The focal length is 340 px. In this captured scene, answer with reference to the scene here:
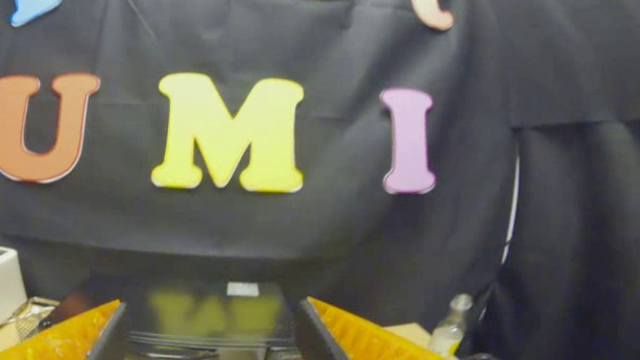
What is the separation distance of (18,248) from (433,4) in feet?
4.874

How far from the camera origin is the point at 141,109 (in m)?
0.704

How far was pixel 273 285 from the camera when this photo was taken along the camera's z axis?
56.4cm

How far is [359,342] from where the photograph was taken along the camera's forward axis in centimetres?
11.2

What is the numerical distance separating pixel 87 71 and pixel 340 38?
0.691m

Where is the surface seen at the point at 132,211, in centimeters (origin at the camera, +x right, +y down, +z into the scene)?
(-42.6, 8.6, 68.3)

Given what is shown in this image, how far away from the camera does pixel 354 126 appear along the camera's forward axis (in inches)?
33.68

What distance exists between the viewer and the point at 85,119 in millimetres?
649

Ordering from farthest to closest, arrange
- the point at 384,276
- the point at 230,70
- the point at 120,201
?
1. the point at 384,276
2. the point at 230,70
3. the point at 120,201

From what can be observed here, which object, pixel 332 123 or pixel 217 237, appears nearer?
pixel 217 237

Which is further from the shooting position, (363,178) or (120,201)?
(363,178)

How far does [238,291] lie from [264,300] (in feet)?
0.174

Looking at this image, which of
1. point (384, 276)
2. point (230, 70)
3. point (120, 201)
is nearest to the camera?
point (120, 201)

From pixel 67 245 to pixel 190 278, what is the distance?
1.042 feet

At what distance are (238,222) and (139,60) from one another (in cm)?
53.2

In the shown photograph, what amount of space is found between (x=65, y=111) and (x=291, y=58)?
604mm

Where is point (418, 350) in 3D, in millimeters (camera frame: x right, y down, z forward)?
(41, 68, 103)

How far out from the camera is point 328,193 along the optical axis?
82.4 cm

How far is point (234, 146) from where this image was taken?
77.3 cm

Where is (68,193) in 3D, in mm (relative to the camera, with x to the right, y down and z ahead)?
(-580, 41, 626)

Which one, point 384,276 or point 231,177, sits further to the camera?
point 384,276

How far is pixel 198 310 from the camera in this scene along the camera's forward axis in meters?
0.420

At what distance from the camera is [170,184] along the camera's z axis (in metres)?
0.718
